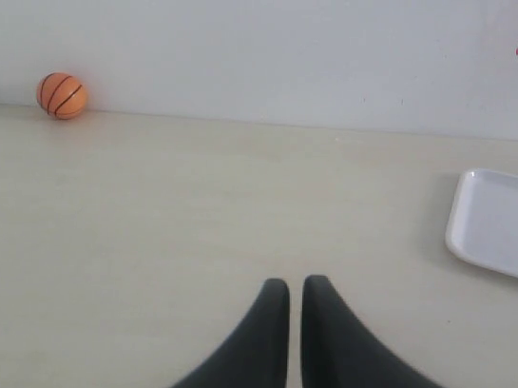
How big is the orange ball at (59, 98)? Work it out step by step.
True size ≈ 6.3 cm
Edges: (46, 112), (79, 79)
Apparent size = √((79 − 46)² + (112 − 79)²) = 47 px
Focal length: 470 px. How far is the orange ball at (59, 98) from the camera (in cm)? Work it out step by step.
Depth = focal length × true size / apparent size = 470 × 6.3 / 47 = 63.0 cm
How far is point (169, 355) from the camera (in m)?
0.339
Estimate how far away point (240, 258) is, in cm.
43.4
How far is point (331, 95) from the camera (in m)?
0.667
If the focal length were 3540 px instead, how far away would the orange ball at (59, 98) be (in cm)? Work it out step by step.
Depth = focal length × true size / apparent size = 3540 × 6.3 / 47 = 474.5 cm
